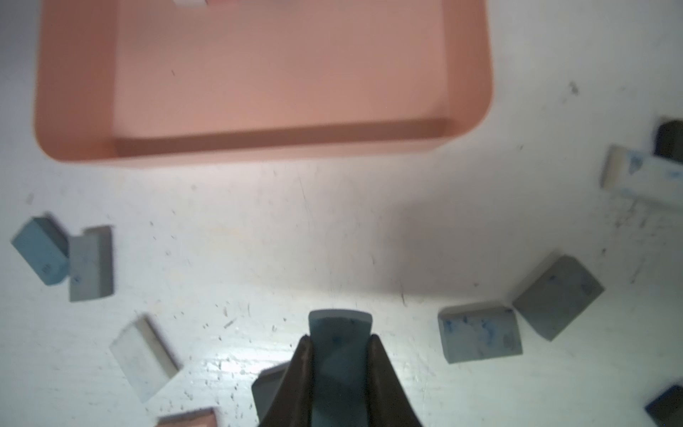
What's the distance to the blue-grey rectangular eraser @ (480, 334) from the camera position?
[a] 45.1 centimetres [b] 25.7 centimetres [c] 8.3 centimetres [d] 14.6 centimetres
[d] 14.6 centimetres
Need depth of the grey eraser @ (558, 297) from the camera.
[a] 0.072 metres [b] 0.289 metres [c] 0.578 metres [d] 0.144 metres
[d] 0.144 metres
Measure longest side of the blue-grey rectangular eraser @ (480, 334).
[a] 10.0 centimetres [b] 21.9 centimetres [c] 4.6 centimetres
[c] 4.6 centimetres
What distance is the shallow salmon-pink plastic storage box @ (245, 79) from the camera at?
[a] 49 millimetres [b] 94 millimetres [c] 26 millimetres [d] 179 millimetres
[d] 179 millimetres
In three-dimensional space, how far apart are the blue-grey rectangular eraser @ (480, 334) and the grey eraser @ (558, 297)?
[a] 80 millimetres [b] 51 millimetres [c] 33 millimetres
[b] 51 millimetres
